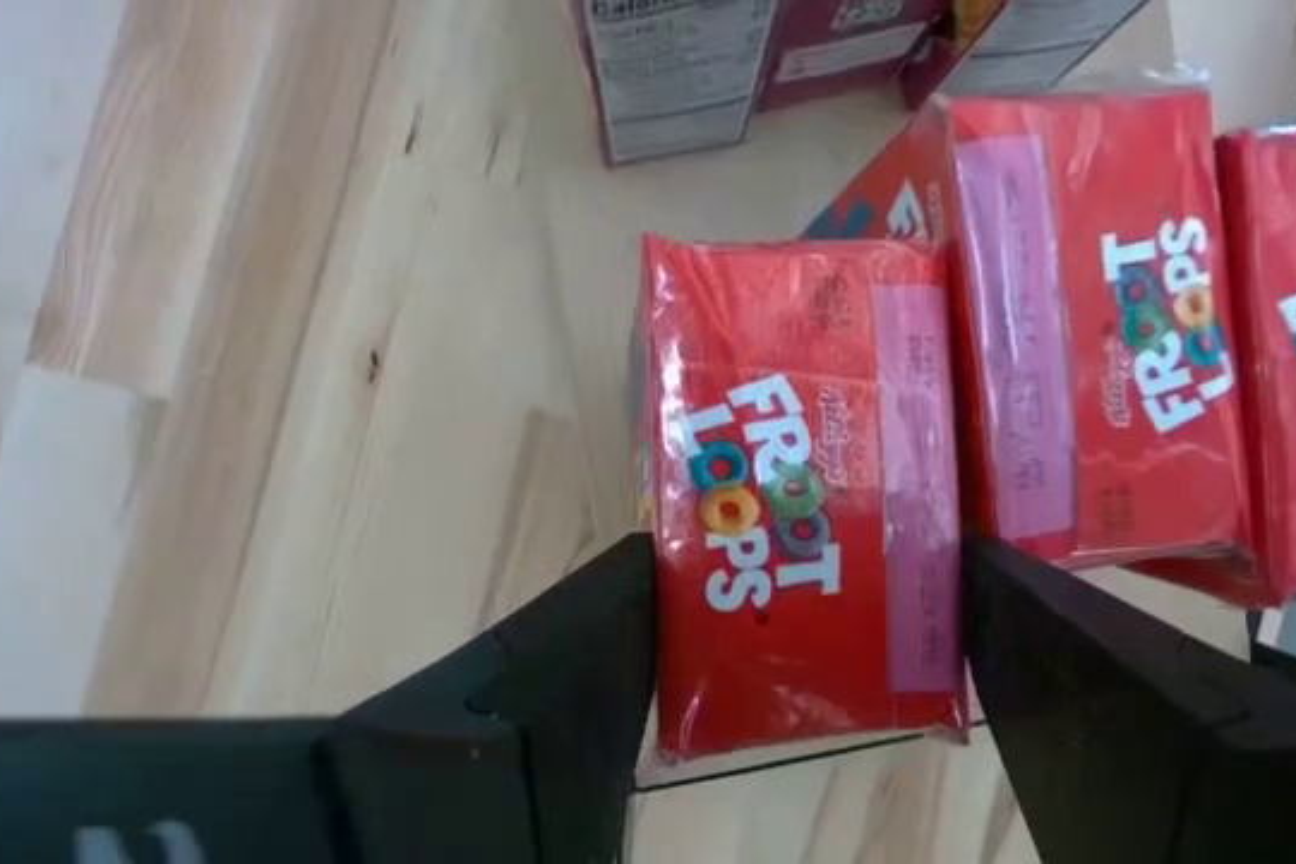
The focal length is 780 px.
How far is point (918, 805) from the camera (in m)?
0.27
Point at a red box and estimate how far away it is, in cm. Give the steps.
Location: (798, 442)
Edges: (788, 243), (814, 734)
Size in pixels = sqrt((814 - 788)**2 + (734 - 243)**2) = 492 px
Actual size ~ 6.2 cm
Depth = focal length * actual size / size in pixels = 780 * 6.2 / 492 = 9.8 cm
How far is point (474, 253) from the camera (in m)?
0.25
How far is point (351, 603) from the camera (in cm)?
24.4
